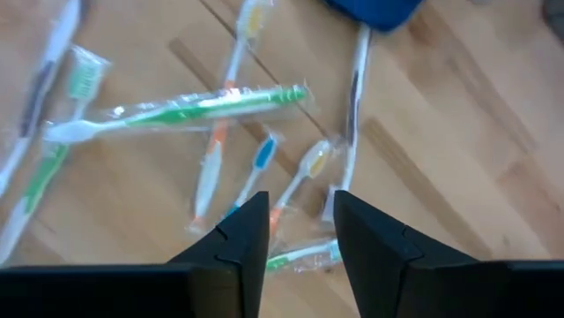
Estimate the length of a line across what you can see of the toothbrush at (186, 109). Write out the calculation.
Physical span ≈ 19.3 cm
Opposite edges: (45, 133), (308, 90)
Apparent span = √((308 - 45)² + (133 - 90)²) = 266 px
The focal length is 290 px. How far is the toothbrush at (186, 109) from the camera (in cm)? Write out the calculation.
Depth = focal length · physical span / apparent span = 290 · 19.3 / 266 = 21.0 cm
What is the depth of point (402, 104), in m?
0.248
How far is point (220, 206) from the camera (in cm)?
23.6
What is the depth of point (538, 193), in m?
0.270
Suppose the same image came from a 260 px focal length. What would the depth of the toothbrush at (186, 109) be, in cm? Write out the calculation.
Depth = focal length · physical span / apparent span = 260 · 19.3 / 266 = 18.9 cm
